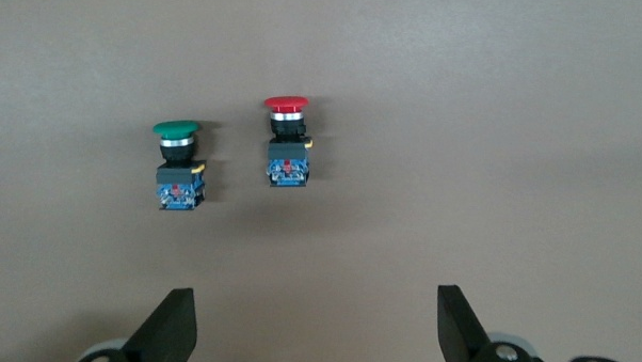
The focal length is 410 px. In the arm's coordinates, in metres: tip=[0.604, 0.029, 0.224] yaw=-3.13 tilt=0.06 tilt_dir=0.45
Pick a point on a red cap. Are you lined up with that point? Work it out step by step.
Red cap: at (283, 104)
Spot straight below the gripper: (343, 172)
Gap right in the picture ≈ -0.049 m
Gap up in the picture ≈ 0.067 m
Picture right, in the arm's axes = (cos(yaw), sin(yaw)) = (cos(-3.13), sin(-3.13)) = (-1.000, -0.012)
Picture up, in the arm's axes = (-sin(yaw), cos(yaw)) = (0.012, -1.000)
Move = gap right * picture right + gap up * picture up = -0.049 * (-1.000, -0.012) + 0.067 * (0.012, -1.000) = (0.050, -0.066) m
New position = tip + move = (0.604, 0.029) + (0.050, -0.066) = (0.654, -0.037) m
Distance to move = sqrt(0.050^2 + (-0.066)^2) = 0.083 m
Lined up (within 0.02 m)? 0.083 >= 0.02, so no
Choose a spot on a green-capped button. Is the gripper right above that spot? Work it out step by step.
Green-capped button: at (174, 130)
Spot straight below the gripper: (343, 172)
Gap right in the picture ≈ -0.144 m
Gap up in the picture ≈ 0.045 m
Picture right, in the arm's axes = (cos(yaw), sin(yaw)) = (cos(-3.13), sin(-3.13)) = (-1.000, -0.012)
Picture up, in the arm's axes = (-sin(yaw), cos(yaw)) = (0.012, -1.000)
Move = gap right * picture right + gap up * picture up = -0.144 * (-1.000, -0.012) + 0.045 * (0.012, -1.000) = (0.145, -0.043) m
New position = tip + move = (0.604, 0.029) + (0.145, -0.043) = (0.749, -0.014) m
Distance to move = sqrt(0.145^2 + (-0.043)^2) = 0.151 m
Lined up (within 0.02 m)? 0.151 >= 0.02, so no
